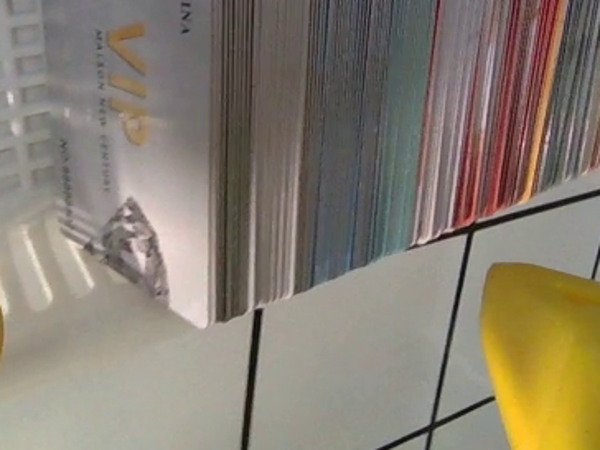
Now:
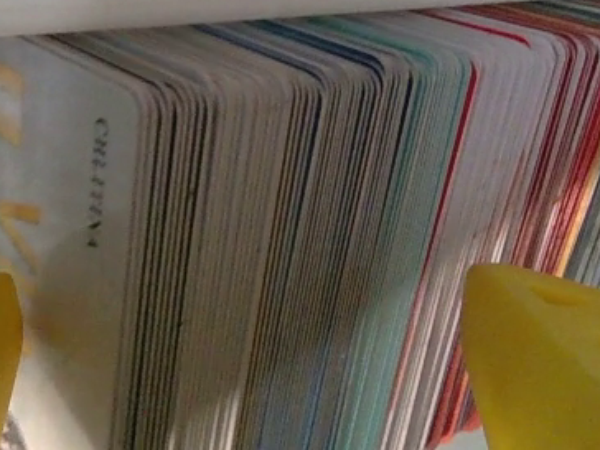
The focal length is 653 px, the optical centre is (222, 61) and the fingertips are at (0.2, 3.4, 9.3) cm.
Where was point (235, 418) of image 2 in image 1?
[298, 164]
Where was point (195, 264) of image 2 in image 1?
[258, 37]
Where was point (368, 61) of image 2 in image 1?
out of view
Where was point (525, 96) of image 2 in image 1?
out of view
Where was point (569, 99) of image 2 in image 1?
out of view
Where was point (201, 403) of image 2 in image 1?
[272, 146]
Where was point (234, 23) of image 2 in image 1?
out of view
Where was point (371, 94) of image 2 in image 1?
out of view
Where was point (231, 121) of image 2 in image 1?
out of view
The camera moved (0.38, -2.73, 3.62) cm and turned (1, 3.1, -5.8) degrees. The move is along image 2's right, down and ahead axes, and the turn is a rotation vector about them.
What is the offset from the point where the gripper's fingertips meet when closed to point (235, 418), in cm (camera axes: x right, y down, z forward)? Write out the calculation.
Same point in image 1: (298, 164)
Lens distortion: small
Without the rotation = (298, 164) rotated by (-1, -3.1, 5.8) degrees = (251, 181)
Parallax in y = 181 - 418 = -237 px
Pixels from centre = 181 - 61 = 120 px
Depth = (focal length × move down - pixels from centre × move ahead) / parallax = (653 × (-2.73) - 120 × 3.62) / (-237) = (-1782.69 - 434.4) / (-237) = -2217.09 / (-237) = 9.4 cm
Right of the camera = (x - centre x) × depth / focal length = (235 - 222) × 9.4 / 653 = 0.2 cm
Down from the camera = (y - centre y) × depth / focal length = (418 - 61) × 9.4 / 653 = 5.1 cm
Offset = (right, down, depth) - fingertips = (0.2, 5.1, 9.4) - (0.2, 3.4, 9.3) = (0.0, 1.7, 0.1) cm
If I closed now, would that point be between the fingertips? maybe
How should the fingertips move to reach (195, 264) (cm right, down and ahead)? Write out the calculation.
Same point in image 1: (258, 37)
Lens distortion: small
Without the rotation = (258, 37) rotated by (-1, -3.1, 5.8) degrees = (224, 50)
Parallax in y = 50 - 264 = -214 px
Pixels from centre = 50 - 61 = -11 px
Depth = (focal length × move down - pixels from centre × move ahead) / parallax = (653 × (-2.73) - (-11) × 3.62) / (-214) = (-1782.69 - (-39.82)) / (-214) = -1742.87 / (-214) = 8.1 cm
Right of the camera = (x - centre x) × depth / focal length = (195 - 222) × 8.1 / 653 = -0.3 cm
Down from the camera = (y - centre y) × depth / focal length = (264 - 61) × 8.1 / 653 = 2.5 cm
Offset = (right, down, depth) - fingertips = (-0.3, 2.5, 8.1) - (0.2, 3.4, 9.3) = (-0.5, -0.9, -1.2) cm
If I closed now, would that point be between the fingertips? maybe
